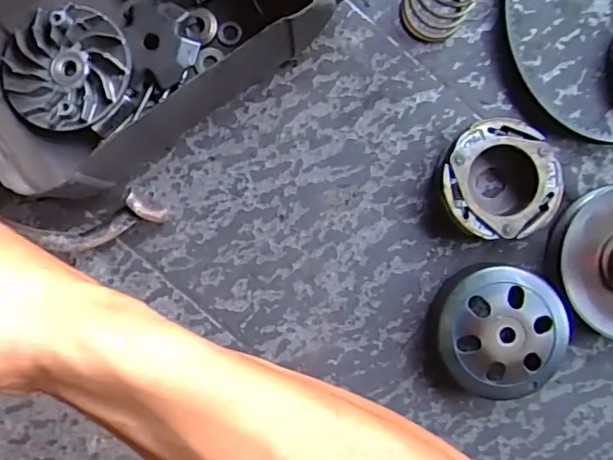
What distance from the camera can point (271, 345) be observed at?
1.669ft

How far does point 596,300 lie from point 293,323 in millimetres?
271

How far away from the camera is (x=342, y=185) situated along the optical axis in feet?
1.67

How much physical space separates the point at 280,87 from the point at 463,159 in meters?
0.17

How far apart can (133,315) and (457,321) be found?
1.090 feet

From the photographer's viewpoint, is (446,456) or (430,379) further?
(430,379)

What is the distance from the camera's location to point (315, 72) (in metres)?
0.51

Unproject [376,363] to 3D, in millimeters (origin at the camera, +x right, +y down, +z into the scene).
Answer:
(64, 121, 509)

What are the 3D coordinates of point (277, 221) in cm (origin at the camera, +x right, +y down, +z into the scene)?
(-2.6, -0.8, 50.8)

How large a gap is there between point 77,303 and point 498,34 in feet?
1.48

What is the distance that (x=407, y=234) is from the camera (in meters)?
0.51

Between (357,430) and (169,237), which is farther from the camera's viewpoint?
(169,237)

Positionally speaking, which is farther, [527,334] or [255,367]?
[527,334]

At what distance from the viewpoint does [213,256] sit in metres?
0.51

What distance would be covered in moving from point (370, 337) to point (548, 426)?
180 millimetres

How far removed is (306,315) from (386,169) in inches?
5.94

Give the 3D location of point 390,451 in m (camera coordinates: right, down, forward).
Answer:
(0.034, 0.089, 0.226)

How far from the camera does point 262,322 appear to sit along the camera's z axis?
509mm

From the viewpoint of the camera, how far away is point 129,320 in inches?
8.19

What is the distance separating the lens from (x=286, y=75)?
0.51m

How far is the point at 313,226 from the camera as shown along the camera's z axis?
0.51m
